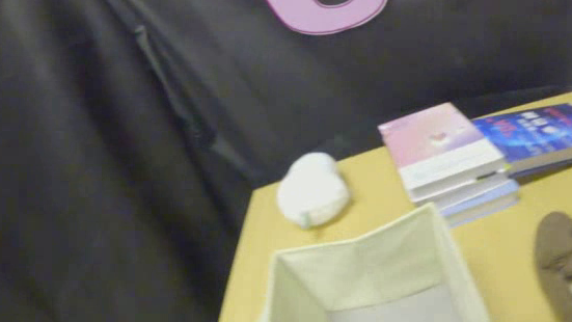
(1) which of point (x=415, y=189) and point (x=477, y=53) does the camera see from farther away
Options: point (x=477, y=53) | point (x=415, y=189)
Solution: point (x=477, y=53)
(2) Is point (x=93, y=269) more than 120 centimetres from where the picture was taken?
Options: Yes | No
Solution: No
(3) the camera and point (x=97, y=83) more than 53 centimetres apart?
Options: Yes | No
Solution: Yes
